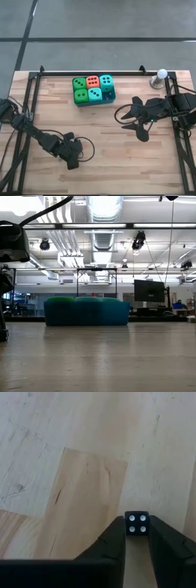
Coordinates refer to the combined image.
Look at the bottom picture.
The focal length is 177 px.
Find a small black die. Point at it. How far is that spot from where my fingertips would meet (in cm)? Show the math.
Where the fingertips would meet: pixel (137, 522), depth ≈ 11.0 cm
Small black die: pixel (136, 523), depth ≈ 10.3 cm
Ahead = object depth − fingertip depth = 10.3 − 11.0 = -0.7 cm
Right of the fingertips ≈ -0.1 cm
Down from the fingertips ≈ -0.1 cm
Distance = √(ahead² + right² + down²) = √((-0.7)² + (-0.1)² + (-0.1)²) = 0.7 cm
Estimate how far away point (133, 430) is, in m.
0.12
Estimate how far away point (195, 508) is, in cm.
11.0
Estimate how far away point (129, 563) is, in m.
0.10
